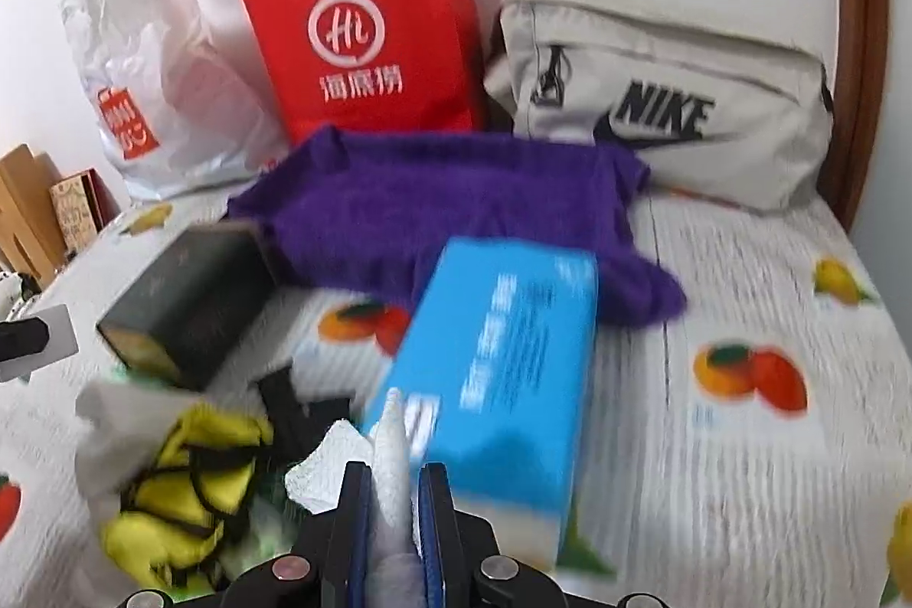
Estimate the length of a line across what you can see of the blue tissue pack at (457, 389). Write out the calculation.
Physical span: about 8.6 cm
Edge pixels: (387, 376), (583, 414)
Span in the image = sqrt((583 - 387)^2 + (414 - 376)^2) = 200 px
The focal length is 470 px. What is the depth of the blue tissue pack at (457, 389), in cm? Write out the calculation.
Distance from the camera = focal length * physical span / span in the image = 470 * 8.6 / 200 = 20.2 cm
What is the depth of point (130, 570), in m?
0.167
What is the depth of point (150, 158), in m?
0.488
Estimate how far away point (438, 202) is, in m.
0.403
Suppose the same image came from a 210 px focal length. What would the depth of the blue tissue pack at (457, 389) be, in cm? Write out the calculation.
Distance from the camera = focal length * physical span / span in the image = 210 * 8.6 / 200 = 9.0 cm
